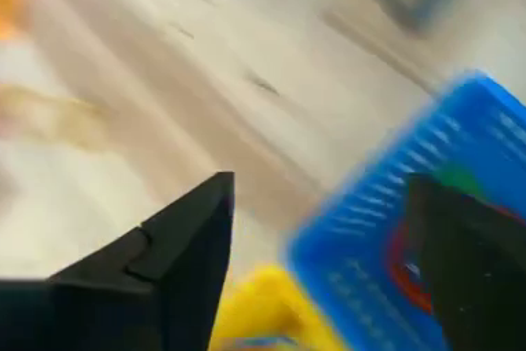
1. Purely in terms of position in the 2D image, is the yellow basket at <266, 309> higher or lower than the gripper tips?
lower
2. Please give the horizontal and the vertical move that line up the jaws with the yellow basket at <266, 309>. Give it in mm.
16 mm to the left, 109 mm down
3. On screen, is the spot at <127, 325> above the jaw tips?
no
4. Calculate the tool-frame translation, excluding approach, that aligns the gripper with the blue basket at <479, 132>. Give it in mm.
86 mm to the right, 28 mm down
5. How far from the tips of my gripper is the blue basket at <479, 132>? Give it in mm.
136 mm
